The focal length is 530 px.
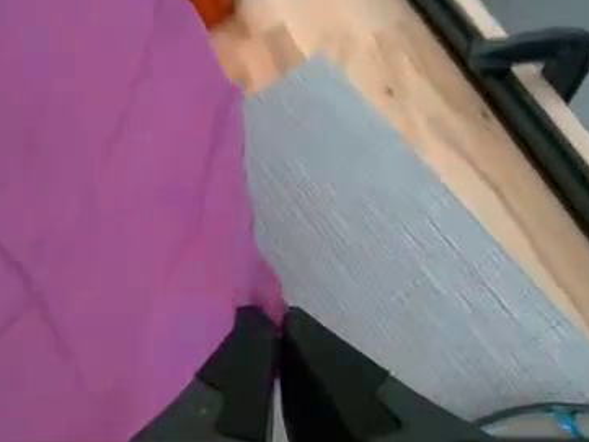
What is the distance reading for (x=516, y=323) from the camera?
1.157 ft

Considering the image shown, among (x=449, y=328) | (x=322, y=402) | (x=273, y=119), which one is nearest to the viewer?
(x=322, y=402)

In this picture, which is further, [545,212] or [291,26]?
[291,26]

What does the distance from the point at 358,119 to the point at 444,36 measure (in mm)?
92

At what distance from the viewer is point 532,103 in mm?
391

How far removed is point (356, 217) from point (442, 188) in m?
0.064

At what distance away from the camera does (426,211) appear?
1.265 feet

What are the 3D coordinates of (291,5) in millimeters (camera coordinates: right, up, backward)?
(-4, 184, -464)

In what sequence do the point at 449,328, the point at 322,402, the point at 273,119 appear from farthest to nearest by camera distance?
the point at 273,119, the point at 449,328, the point at 322,402

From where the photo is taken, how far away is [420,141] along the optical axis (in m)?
0.405

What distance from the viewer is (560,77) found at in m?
0.403

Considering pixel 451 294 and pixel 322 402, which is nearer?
pixel 322 402

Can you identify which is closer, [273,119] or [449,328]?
[449,328]

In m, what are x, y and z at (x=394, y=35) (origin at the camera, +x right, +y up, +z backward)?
(0.077, 0.148, -0.441)

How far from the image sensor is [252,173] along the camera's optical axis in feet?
1.346

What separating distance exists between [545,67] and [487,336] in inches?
7.73

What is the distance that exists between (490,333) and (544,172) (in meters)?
0.120

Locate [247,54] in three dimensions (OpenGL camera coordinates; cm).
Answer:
(-4.1, 14.0, -45.0)

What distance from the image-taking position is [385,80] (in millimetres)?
427

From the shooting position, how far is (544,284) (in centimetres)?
36.0

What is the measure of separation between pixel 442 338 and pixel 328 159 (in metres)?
0.151

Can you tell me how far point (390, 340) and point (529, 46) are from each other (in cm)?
22.5

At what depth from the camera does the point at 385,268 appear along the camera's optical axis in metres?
0.373
